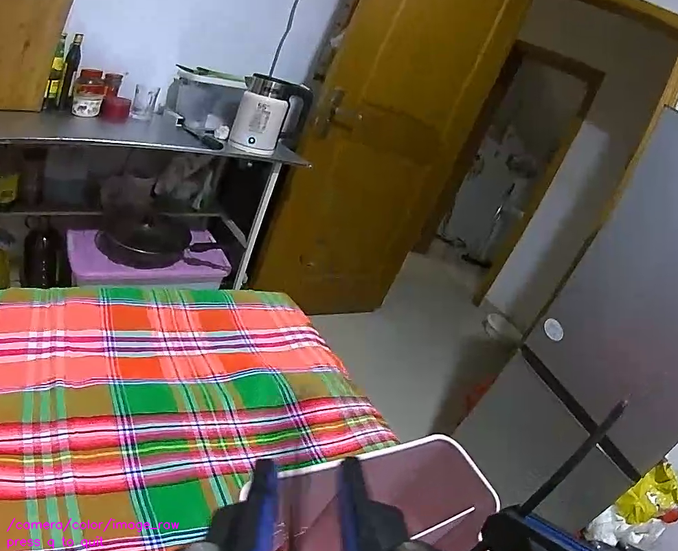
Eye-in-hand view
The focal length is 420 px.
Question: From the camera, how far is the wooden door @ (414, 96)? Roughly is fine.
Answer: 1.5 m

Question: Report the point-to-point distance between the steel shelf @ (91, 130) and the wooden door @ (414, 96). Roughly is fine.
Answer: 1.1 m

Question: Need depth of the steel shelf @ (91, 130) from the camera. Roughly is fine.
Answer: 1.0 m

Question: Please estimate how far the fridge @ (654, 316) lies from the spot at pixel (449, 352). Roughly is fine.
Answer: 1.5 m

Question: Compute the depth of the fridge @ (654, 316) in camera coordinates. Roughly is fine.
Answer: 0.8 m

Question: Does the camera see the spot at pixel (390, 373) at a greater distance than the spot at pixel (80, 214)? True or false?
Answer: True

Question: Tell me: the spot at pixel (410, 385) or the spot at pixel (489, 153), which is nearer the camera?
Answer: The spot at pixel (410, 385)

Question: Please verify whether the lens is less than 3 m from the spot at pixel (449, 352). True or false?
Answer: True

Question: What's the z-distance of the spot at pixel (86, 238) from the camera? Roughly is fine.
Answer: 1.2 m

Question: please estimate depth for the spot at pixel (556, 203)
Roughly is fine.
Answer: 2.5 m

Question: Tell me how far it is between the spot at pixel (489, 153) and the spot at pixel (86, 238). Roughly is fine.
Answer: 3.2 m

